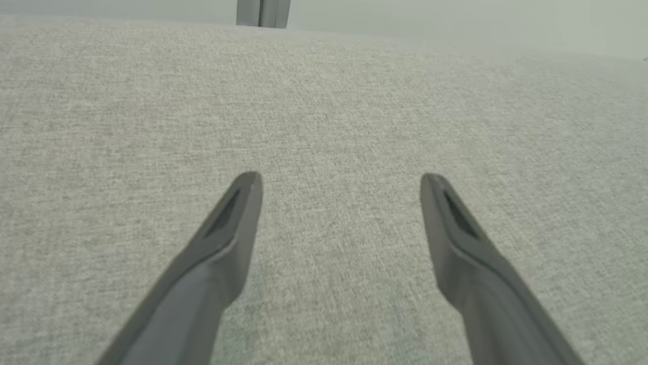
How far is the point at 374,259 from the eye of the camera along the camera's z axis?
138 millimetres

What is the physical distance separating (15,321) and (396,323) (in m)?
0.105

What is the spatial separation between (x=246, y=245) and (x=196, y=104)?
11.8 centimetres

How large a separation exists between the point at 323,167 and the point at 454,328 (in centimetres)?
8.0

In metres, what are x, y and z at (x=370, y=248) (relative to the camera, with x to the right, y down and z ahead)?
(0.017, 0.023, 0.141)

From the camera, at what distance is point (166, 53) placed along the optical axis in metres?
0.220

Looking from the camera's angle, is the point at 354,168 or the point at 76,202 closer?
the point at 76,202

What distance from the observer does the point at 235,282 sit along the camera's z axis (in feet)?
0.269

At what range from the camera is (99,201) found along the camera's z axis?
0.133 m

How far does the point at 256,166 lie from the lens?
0.160 m

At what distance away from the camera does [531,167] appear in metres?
0.199

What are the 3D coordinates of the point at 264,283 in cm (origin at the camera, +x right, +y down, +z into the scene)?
(-1.8, 3.1, 12.4)

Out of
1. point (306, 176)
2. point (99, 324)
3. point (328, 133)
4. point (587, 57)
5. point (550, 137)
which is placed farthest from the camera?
point (587, 57)

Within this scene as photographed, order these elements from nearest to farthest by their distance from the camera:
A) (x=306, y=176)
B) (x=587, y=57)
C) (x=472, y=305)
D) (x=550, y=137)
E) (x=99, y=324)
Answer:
1. (x=472, y=305)
2. (x=99, y=324)
3. (x=306, y=176)
4. (x=550, y=137)
5. (x=587, y=57)

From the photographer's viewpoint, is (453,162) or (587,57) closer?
(453,162)

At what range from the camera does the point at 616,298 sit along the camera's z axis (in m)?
0.148

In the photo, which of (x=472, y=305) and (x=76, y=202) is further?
(x=76, y=202)

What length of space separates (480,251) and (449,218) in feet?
0.037

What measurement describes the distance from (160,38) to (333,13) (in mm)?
419

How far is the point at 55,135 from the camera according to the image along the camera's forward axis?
0.152 metres

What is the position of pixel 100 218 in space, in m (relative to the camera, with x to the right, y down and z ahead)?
(-0.073, 0.012, 0.129)

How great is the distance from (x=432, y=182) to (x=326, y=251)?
0.052 meters

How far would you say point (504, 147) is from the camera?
20.7cm
